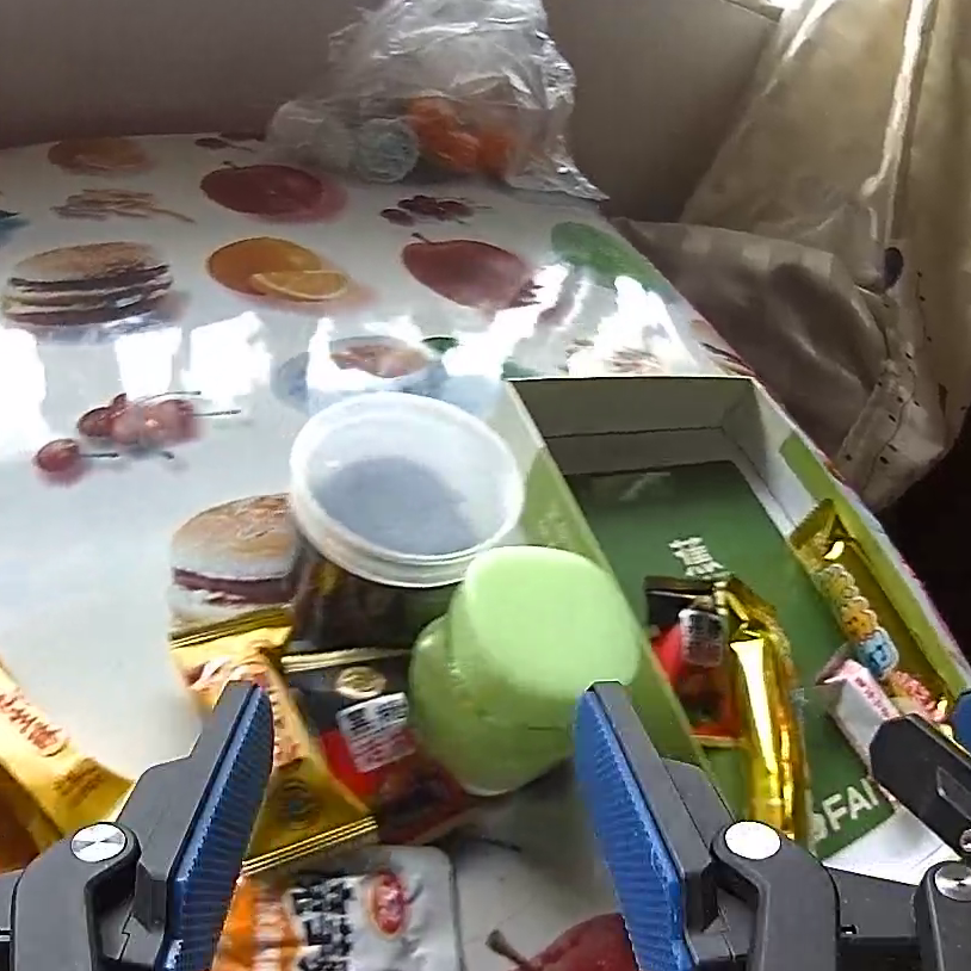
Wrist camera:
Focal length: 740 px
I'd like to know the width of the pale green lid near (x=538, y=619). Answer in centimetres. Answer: 5.2
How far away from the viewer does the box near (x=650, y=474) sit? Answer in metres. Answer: 0.325
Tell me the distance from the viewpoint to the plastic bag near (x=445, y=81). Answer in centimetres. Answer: 43.5
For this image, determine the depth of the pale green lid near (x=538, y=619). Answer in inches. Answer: 7.3
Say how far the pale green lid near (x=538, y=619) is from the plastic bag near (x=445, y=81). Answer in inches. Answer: 16.0
